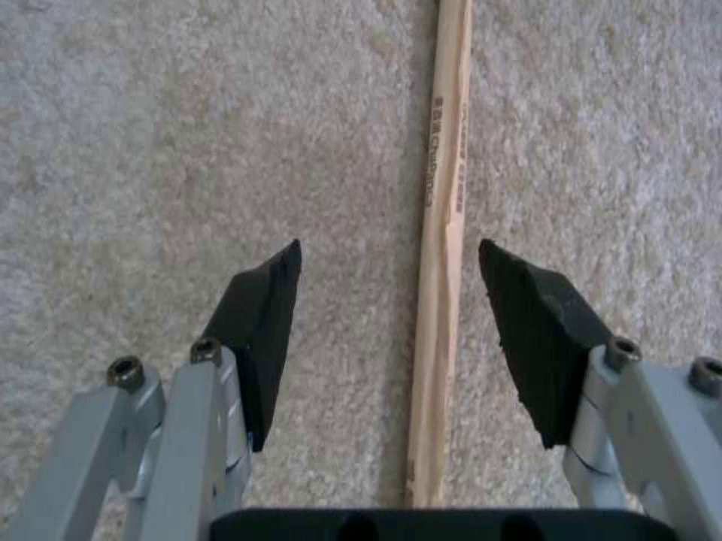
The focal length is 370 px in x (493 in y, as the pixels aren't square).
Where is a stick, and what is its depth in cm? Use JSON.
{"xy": [442, 237], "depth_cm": 13.7}
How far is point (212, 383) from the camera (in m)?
0.069
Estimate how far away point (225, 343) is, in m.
0.080
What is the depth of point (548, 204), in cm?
16.0
